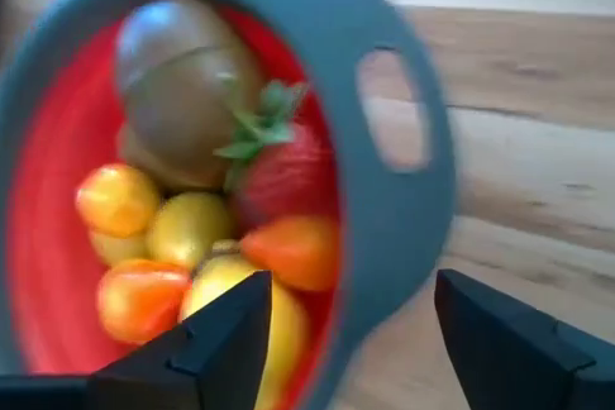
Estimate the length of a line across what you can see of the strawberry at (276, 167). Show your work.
Actual size ≈ 4.2 cm
Edge pixels: (265, 89), (284, 215)
Size in the image = sqrt((284 - 265)^2 + (215 - 89)^2) = 127 px
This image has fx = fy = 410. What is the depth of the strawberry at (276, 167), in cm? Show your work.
Depth = focal length * actual size / size in the image = 410 * 4.2 / 127 = 13.6 cm
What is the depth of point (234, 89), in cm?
13.2
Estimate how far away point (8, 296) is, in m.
0.195
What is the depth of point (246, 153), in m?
0.135
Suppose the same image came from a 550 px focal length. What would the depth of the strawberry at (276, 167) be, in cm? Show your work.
Depth = focal length * actual size / size in the image = 550 * 4.2 / 127 = 18.2 cm
